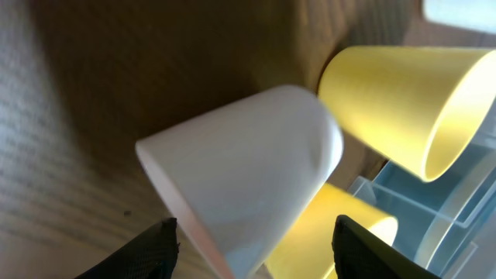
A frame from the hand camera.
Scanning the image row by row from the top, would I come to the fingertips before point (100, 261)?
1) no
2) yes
2) yes
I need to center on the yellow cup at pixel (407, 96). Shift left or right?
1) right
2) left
1) right
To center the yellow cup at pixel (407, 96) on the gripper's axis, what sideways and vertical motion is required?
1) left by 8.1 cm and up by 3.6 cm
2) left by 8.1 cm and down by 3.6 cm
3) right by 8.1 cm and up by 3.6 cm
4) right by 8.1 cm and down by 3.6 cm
3) right by 8.1 cm and up by 3.6 cm
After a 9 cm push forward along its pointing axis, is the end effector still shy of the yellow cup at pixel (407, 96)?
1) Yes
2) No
2) No
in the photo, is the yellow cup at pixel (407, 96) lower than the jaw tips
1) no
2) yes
1) no
